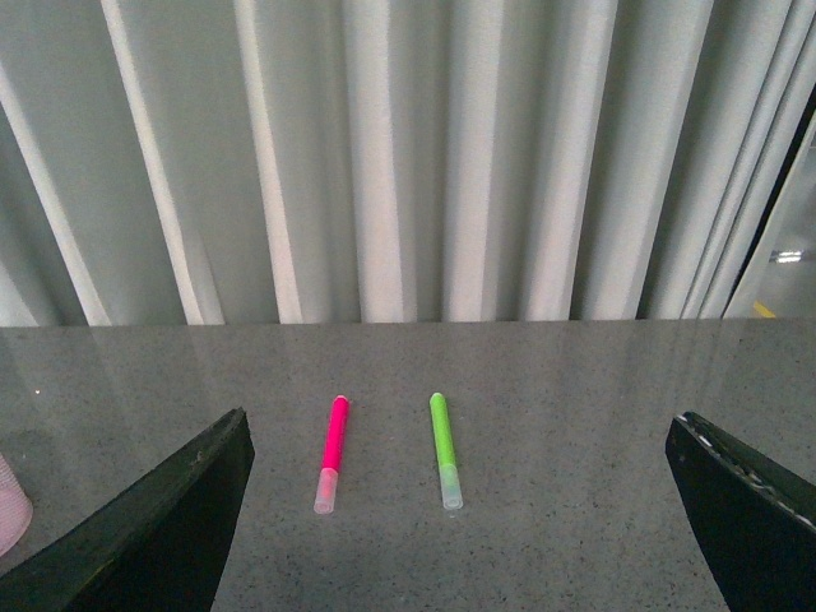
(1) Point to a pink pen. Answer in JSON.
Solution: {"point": [333, 451]}
